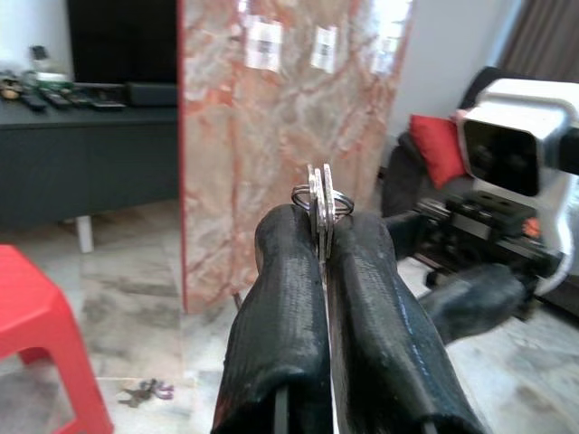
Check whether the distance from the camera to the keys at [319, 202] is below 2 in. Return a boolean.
False

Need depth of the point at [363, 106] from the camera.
46.6 in.

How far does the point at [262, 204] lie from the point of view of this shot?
38.8 in.

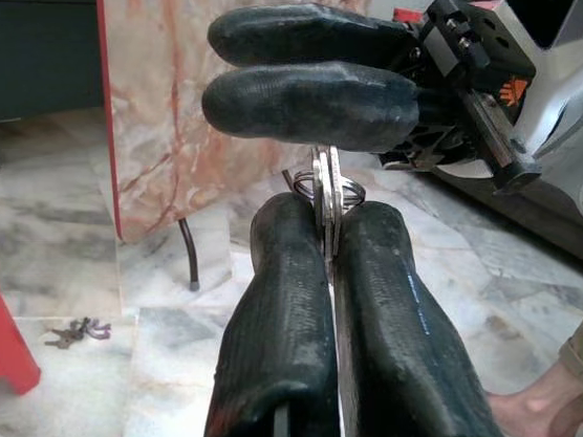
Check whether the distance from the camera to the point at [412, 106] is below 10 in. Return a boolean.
True

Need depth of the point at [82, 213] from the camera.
49.4 in.

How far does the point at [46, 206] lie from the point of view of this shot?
49.1 in.

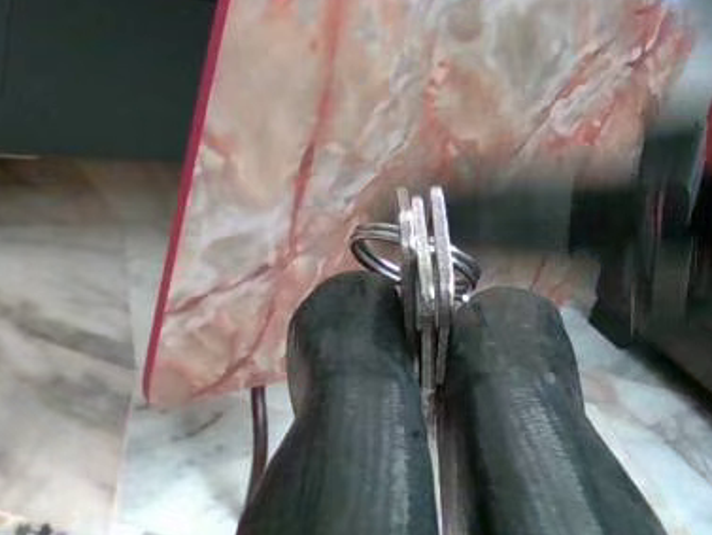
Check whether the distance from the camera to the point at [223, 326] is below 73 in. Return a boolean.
True

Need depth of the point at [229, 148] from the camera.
30.0 in.

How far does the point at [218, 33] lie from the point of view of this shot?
27.5 in.

